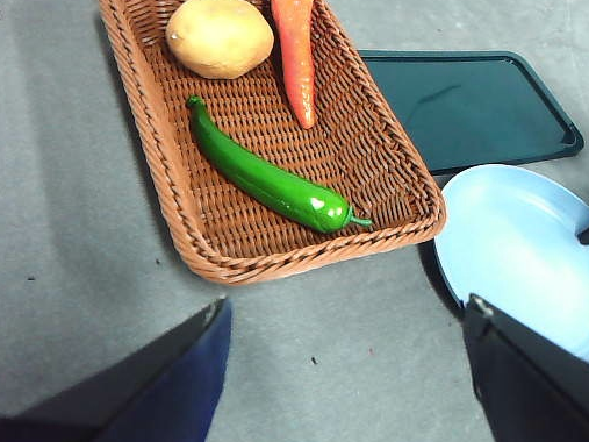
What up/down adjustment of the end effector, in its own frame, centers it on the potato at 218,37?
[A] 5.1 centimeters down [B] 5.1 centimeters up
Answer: B
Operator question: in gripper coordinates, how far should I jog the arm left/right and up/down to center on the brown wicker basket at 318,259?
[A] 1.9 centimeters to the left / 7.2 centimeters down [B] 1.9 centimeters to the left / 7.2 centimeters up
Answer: A
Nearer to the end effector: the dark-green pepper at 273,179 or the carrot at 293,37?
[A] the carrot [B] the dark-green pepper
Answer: B
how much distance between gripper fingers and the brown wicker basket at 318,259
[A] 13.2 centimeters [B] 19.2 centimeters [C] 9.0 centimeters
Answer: B
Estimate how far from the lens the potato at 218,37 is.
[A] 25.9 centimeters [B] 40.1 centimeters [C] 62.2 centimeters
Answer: B
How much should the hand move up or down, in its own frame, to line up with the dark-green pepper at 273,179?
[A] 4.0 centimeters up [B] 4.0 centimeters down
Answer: B
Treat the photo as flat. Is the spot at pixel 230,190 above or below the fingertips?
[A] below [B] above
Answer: B
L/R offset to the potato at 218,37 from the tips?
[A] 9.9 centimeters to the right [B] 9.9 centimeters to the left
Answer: B
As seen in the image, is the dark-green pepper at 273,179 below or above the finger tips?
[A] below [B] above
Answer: B
